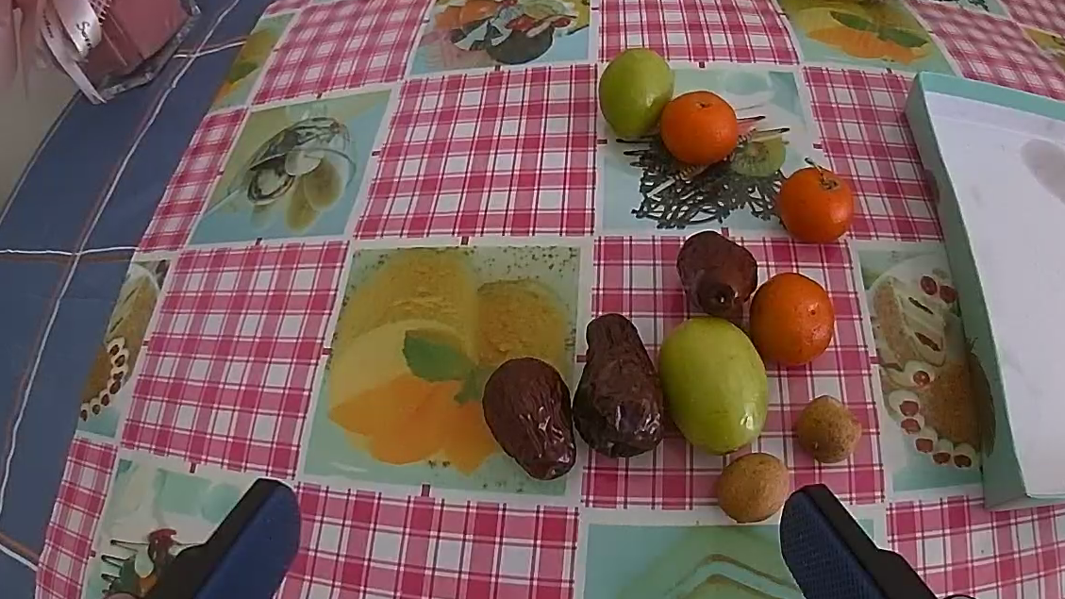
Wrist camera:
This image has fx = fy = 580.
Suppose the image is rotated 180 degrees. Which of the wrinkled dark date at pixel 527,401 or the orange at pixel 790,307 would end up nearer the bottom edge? the orange
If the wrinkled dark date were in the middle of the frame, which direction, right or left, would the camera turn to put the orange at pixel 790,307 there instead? right
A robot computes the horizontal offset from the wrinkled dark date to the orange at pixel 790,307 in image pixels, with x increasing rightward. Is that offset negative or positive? positive
